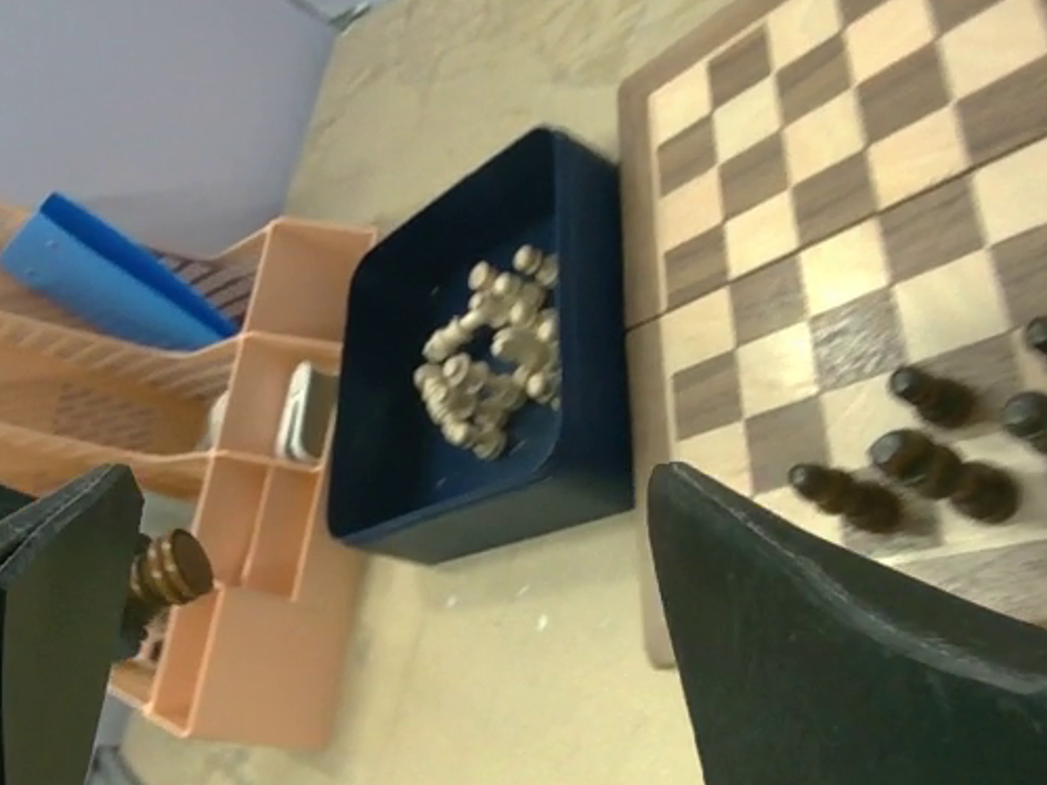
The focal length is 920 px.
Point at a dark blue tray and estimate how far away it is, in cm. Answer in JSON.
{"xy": [441, 511], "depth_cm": 42.3}
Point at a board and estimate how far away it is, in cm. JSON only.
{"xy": [955, 131], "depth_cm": 30.1}
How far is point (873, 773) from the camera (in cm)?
8.0
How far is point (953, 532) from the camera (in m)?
0.26
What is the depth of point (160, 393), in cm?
79.9
